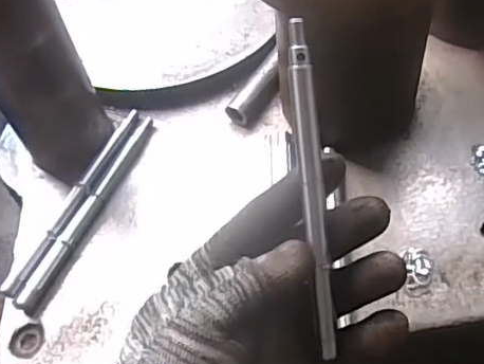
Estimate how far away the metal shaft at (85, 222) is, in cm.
44.6
